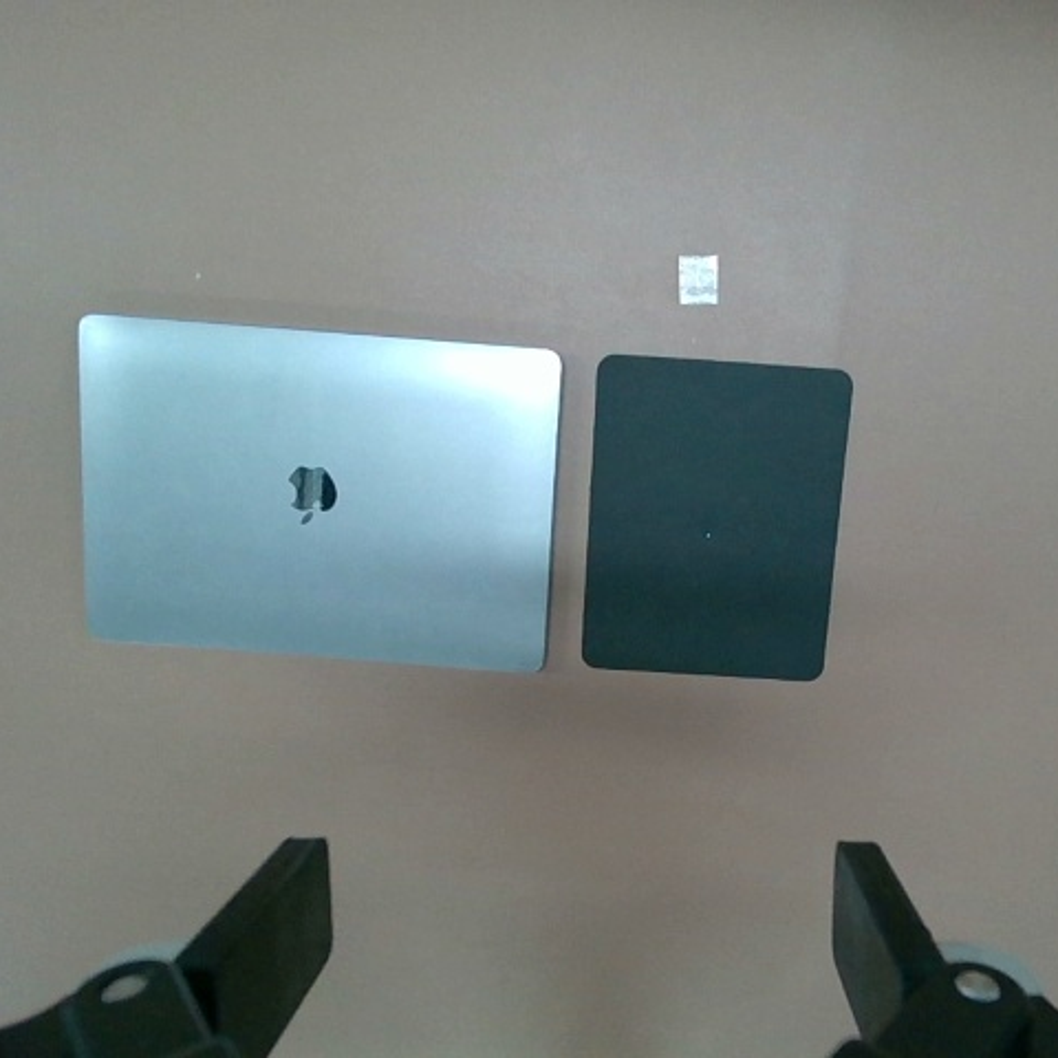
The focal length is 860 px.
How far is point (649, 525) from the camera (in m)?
0.561
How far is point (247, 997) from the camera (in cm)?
11.9
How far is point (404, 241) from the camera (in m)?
0.533
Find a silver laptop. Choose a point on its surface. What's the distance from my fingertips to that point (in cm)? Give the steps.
Where the fingertips would meet: at (583, 861), depth ≈ 16.4 cm
Silver laptop: at (300, 490), depth ≈ 54.5 cm
Forward = object depth − fingertip depth = 54.5 − 16.4 = 38.1 cm
Right of the fingertips ≈ -20.5 cm
Down from the fingertips ≈ -9.3 cm
Straight-line distance = √(forward² + right² + down²) = √(38.1² + (-20.5)² + (-9.3)²) = 44.3 cm
